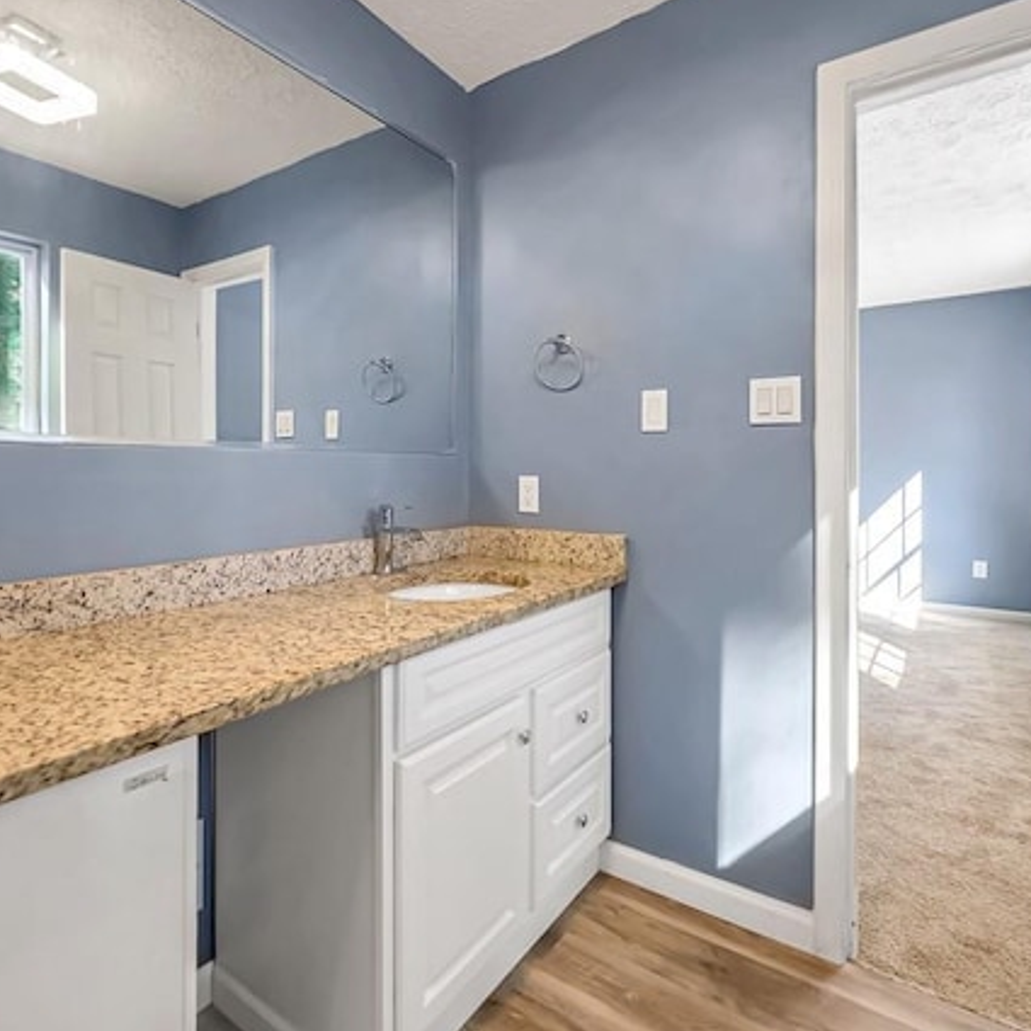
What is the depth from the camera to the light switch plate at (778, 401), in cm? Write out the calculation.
Opposite edges: (748, 400), (801, 400)
Real span parallel to the image plane ≈ 13.3 cm
Span in pixels = 801 - 748 = 53 px
Focal length ≈ 660 px
Distance = focal length × real span / span in pixels = 660 × 13.3 / 53 = 165.6 cm
